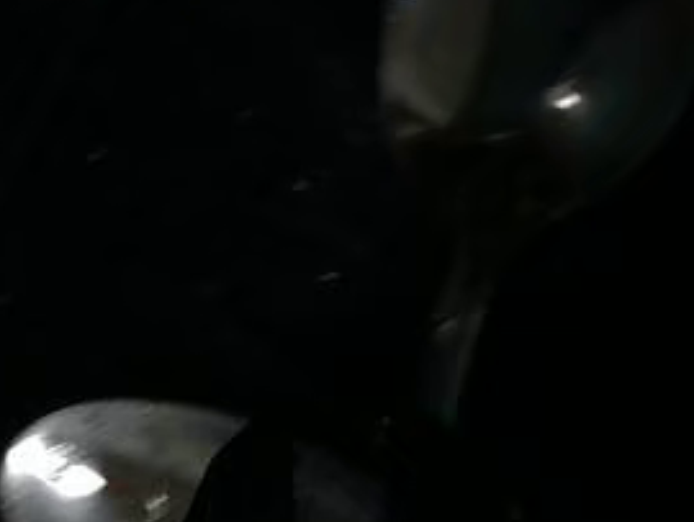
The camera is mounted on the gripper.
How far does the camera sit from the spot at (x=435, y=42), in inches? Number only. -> 4.5
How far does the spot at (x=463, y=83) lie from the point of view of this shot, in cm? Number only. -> 11.5
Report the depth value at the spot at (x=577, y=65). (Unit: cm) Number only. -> 11.2
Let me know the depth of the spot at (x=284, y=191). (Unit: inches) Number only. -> 5.9
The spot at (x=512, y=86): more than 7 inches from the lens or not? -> nope
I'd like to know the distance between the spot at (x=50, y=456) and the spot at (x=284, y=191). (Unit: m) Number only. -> 0.050
